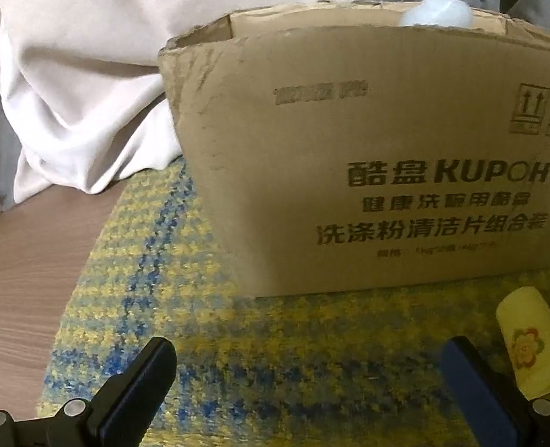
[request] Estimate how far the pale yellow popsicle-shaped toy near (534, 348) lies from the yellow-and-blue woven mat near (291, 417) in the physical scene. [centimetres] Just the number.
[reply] 12.9
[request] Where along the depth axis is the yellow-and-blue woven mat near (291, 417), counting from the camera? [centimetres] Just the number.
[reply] 14.3
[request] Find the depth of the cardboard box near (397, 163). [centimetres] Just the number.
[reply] 12.5
